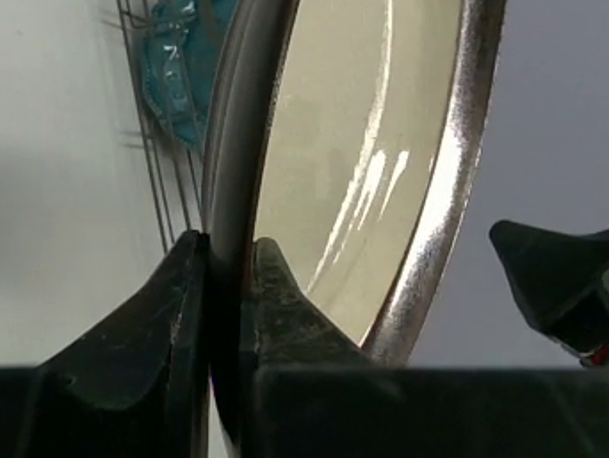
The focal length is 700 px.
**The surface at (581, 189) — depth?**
82.7 centimeters, roughly.

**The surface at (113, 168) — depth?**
53.5 centimeters, roughly.

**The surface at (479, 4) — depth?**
25.6 centimeters, roughly.

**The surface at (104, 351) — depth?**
8.2 centimeters, roughly.

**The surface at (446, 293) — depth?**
87.9 centimeters, roughly.

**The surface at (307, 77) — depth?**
18.5 centimeters, roughly.

